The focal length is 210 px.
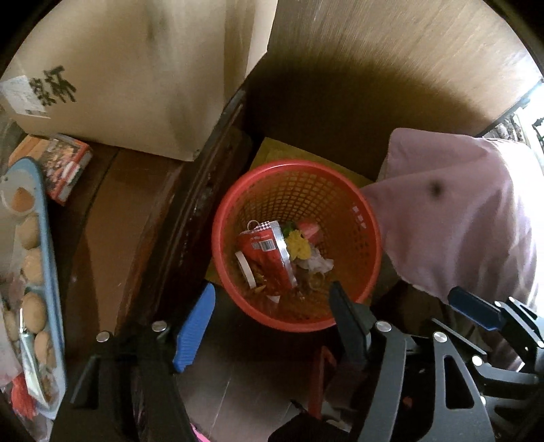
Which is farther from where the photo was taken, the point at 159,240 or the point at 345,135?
the point at 345,135

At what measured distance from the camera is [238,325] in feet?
1.754

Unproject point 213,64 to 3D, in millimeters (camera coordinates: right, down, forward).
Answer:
(-41, -114, 103)

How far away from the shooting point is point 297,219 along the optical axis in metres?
0.388

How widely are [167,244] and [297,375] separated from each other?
1.804 feet

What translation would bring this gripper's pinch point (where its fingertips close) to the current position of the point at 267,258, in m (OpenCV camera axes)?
(-0.008, 0.001, 0.153)

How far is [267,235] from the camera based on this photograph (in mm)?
273

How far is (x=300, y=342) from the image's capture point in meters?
0.538

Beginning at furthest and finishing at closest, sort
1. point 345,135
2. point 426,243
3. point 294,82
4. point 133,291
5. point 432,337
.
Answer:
1. point 345,135
2. point 294,82
3. point 426,243
4. point 133,291
5. point 432,337

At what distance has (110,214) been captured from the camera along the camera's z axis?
135 mm

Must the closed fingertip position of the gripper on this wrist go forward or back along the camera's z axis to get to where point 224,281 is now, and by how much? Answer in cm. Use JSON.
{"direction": "forward", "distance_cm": 8.7}

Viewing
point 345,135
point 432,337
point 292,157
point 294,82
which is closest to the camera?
point 432,337

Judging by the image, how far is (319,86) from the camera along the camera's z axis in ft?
0.969

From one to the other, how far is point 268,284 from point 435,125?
406 mm

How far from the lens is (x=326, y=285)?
324mm

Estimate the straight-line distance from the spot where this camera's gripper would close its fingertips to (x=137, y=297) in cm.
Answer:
12.1

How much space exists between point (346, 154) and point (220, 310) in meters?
0.521

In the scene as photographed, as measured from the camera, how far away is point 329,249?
1.161ft

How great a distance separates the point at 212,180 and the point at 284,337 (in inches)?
18.50

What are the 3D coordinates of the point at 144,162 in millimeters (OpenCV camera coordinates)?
(-111, -60, 148)

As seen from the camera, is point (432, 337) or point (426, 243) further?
point (426, 243)

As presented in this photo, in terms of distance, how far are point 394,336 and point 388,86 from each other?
0.354 meters

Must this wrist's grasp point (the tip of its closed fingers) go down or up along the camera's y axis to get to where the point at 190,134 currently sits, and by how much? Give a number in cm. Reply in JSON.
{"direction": "up", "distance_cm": 10.5}

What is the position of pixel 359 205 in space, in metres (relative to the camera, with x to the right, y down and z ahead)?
(0.122, -0.037, 0.274)

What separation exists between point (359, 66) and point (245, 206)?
0.941 ft

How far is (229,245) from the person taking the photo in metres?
0.276

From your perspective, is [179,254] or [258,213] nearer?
[179,254]
